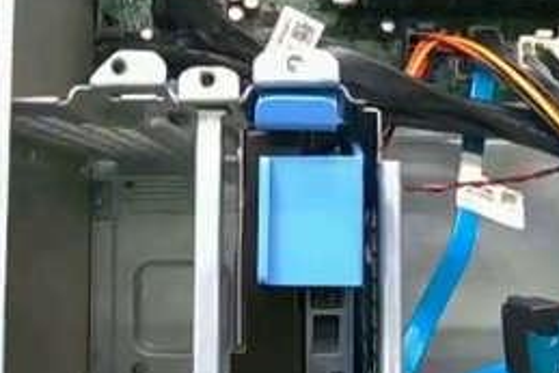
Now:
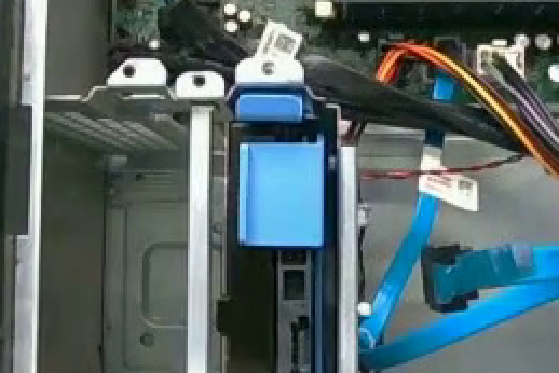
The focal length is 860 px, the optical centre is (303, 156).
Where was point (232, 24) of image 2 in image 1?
[236, 11]
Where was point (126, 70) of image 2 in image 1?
[115, 65]
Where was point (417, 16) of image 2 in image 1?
[449, 2]
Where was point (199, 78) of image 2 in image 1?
[207, 76]
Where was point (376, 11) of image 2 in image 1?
out of view
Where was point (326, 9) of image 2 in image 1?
out of view
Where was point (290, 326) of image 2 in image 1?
out of view
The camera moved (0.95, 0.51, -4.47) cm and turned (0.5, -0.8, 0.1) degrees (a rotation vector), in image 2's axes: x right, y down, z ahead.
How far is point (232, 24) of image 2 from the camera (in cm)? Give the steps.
Same point in image 1: (236, 11)
Lens distortion: small
Without the rotation = (236, 11) rotated by (-0.5, 0.8, -0.1) degrees = (248, 19)
Disparity in x = 248 - 232 = 16 px
Pixels from centre = 248 - 303 = -55 px
Depth = (focal length × move right - pixels from centre × move ahead) / disparity = (860 × 0.95 - (-55) × (-4.47)) / 16 = (817 - 245.85) / 16 = 571.15 / 16 = 35.7 cm
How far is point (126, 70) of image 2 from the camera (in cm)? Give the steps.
Same point in image 1: (115, 65)
Lens distortion: small
Without the rotation = (115, 65) rotated by (-0.5, 0.8, -0.1) degrees = (128, 73)
Disparity in y = 73 - 70 = 3 px, too small to triangulate
Estimated depth ≈ 22.2 cm
